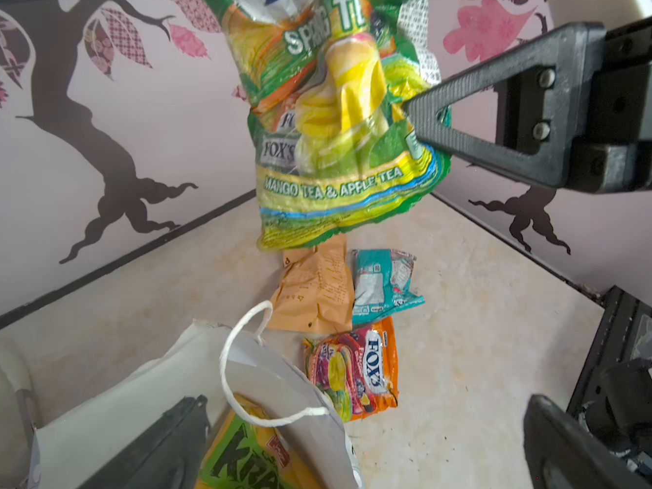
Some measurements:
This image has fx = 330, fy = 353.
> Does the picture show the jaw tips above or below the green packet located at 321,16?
below
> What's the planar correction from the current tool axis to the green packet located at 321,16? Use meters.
left: 0.014 m, then up: 0.101 m
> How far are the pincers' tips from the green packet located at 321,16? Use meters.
0.141 m
